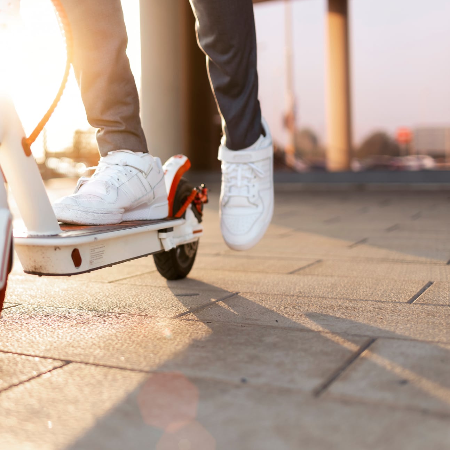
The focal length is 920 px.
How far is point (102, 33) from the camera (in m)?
1.454
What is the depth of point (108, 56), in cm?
145.7
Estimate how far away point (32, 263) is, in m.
1.237
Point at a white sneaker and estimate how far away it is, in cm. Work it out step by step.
Position in the image: (247, 192)
Edge pixels: (239, 249), (263, 119)
Size in pixels = √((263 - 239)² + (249 - 119)²) = 132 px
Actual size ≈ 22.6 cm
Distance from the camera = focal length · actual size / size in pixels = 920 · 22.6 / 132 = 157.5 cm
